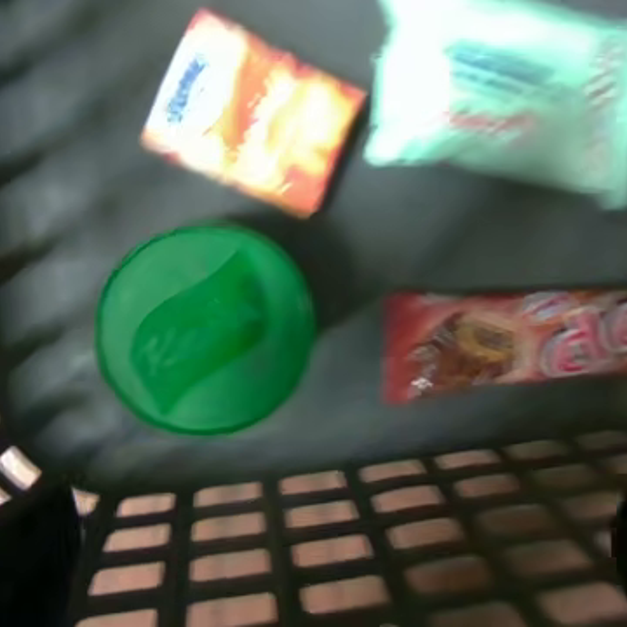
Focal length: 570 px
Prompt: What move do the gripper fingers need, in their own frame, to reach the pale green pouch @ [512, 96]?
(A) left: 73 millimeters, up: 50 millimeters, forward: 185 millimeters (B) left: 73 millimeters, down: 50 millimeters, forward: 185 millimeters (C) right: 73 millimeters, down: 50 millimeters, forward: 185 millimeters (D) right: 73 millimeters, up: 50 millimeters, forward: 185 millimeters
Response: (D) right: 73 millimeters, up: 50 millimeters, forward: 185 millimeters

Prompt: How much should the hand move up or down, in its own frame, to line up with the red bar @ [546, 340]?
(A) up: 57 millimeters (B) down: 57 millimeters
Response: (B) down: 57 millimeters

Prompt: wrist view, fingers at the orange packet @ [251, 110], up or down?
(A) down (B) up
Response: (B) up

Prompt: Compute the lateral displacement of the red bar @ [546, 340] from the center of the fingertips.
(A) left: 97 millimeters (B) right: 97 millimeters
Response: (B) right: 97 millimeters

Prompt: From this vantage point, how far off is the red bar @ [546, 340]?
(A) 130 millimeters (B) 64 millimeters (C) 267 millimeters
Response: (C) 267 millimeters

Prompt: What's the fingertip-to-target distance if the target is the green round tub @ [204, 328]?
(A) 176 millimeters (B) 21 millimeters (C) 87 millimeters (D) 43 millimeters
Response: (C) 87 millimeters

